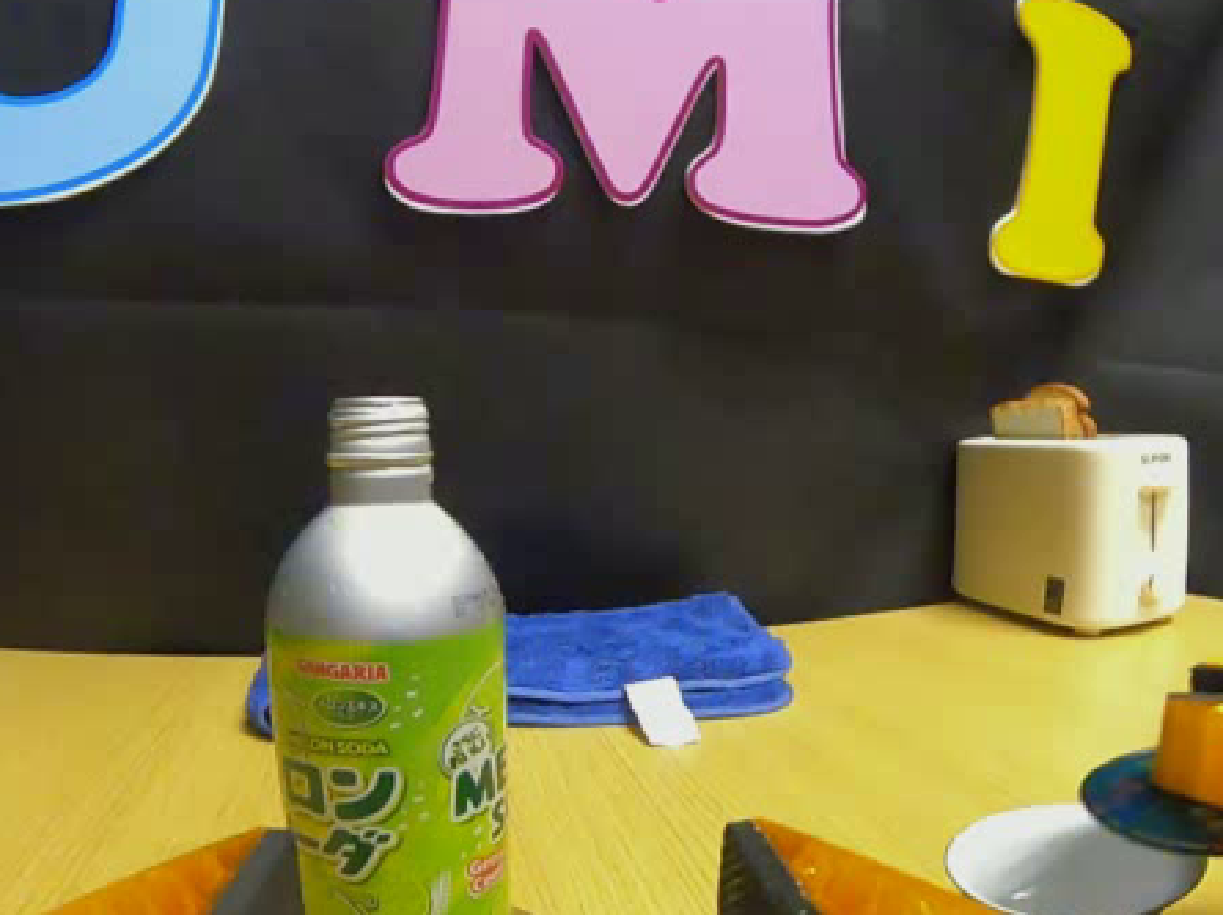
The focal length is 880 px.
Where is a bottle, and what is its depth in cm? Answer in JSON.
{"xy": [386, 603], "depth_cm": 20.3}
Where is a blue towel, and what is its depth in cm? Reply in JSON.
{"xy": [691, 636], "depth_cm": 57.7}
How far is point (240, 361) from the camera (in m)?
0.562
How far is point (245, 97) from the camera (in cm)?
52.1
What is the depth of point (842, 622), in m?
0.692
